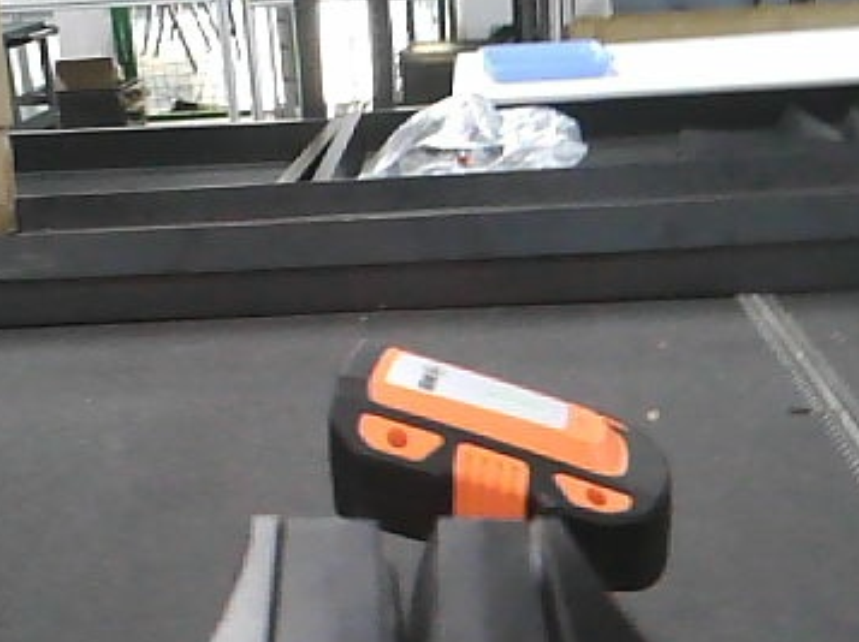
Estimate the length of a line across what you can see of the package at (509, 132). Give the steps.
Real span ~ 27.7 cm
Opposite edges: (391, 139), (579, 129)
Span in the image = sqrt((579 - 391)**2 + (139 - 129)**2) = 188 px
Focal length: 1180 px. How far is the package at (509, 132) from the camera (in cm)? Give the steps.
Distance = focal length * real span / span in the image = 1180 * 27.7 / 188 = 173.9 cm
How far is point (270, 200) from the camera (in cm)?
119.1
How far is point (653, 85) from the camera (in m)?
2.12
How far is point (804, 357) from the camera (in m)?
0.81
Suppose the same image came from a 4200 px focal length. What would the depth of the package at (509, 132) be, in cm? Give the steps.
Distance = focal length * real span / span in the image = 4200 * 27.7 / 188 = 618.8 cm
